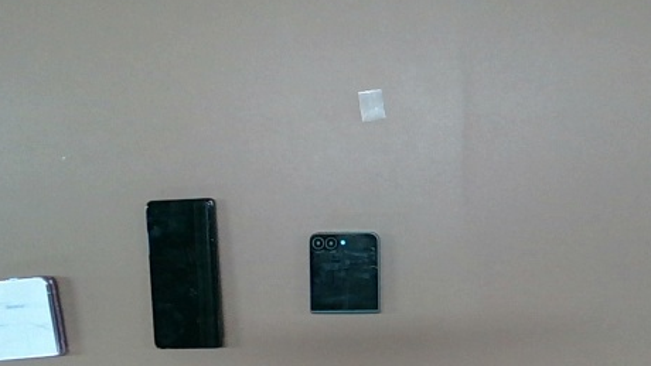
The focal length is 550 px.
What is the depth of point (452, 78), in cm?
54.8
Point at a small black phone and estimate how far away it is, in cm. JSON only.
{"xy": [181, 228], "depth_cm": 57.2}
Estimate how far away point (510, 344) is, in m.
0.576
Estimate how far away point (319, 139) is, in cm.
56.0
